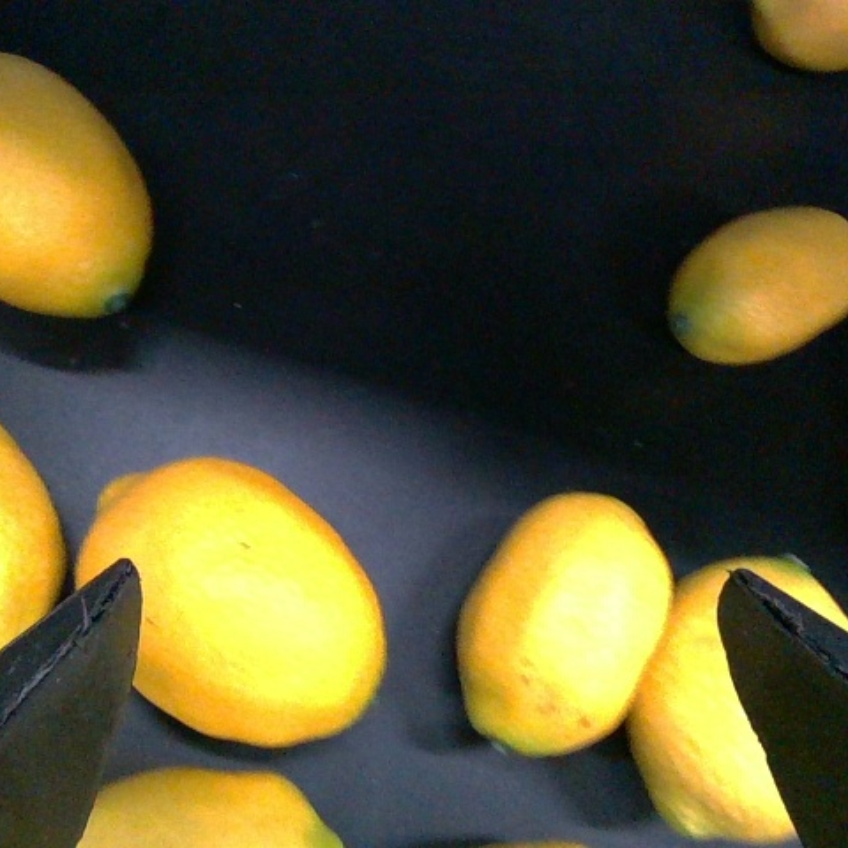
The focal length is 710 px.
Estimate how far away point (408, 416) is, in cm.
25.2
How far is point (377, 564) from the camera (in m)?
0.230
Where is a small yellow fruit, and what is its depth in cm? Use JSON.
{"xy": [560, 622], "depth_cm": 19.0}
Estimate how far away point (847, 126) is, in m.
0.356
